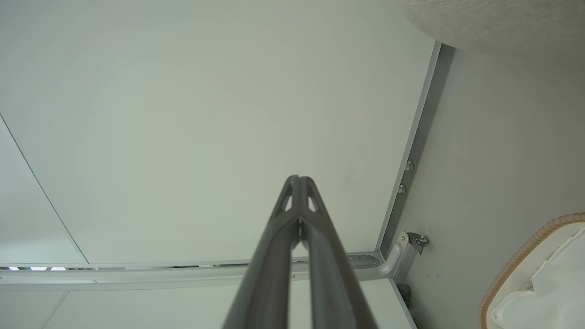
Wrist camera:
Between point (x=73, y=298) and point (x=531, y=232), the one lying at greater depth is point (x=73, y=298).
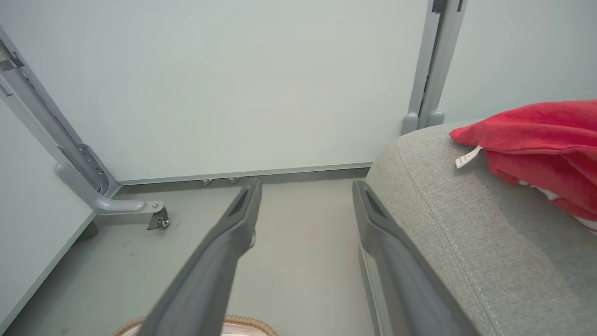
Between point (x=409, y=99) and point (x=516, y=162), the one lying at greater depth is point (x=409, y=99).
